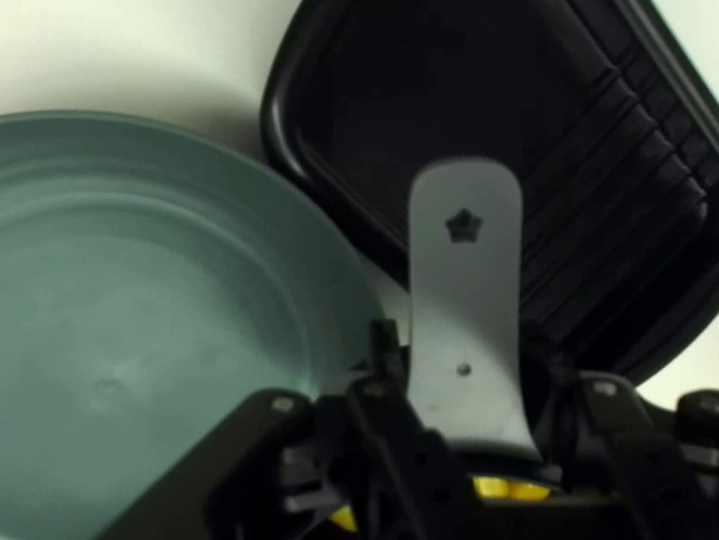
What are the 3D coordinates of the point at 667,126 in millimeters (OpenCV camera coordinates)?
(145, -67, 300)

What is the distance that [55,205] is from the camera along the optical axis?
24.1 cm

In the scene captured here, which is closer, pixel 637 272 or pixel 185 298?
pixel 185 298

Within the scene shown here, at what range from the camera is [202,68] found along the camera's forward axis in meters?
0.249

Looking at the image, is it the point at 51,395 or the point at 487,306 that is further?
the point at 51,395

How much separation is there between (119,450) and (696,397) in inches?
10.04

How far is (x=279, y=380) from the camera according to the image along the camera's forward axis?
302mm

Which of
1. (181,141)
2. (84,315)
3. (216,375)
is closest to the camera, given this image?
(181,141)

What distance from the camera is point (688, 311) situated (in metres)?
0.325

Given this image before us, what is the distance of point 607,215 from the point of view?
0.318 metres

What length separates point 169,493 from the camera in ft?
0.308

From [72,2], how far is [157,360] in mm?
151

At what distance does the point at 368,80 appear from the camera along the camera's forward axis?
0.263 meters

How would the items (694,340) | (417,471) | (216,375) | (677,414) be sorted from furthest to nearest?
(694,340), (216,375), (677,414), (417,471)

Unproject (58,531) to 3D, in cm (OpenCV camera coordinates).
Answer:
(-14.7, 12.7, 29.5)

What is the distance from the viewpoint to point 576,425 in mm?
132

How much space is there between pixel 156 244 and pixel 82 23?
89 mm

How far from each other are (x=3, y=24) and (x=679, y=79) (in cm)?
27.3

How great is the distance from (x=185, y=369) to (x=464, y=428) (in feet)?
0.556

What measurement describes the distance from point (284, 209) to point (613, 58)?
16.4 centimetres

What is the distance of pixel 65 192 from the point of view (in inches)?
9.38

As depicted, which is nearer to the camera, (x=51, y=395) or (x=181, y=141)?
(x=181, y=141)

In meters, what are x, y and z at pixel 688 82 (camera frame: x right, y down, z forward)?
(0.142, -0.081, 0.276)
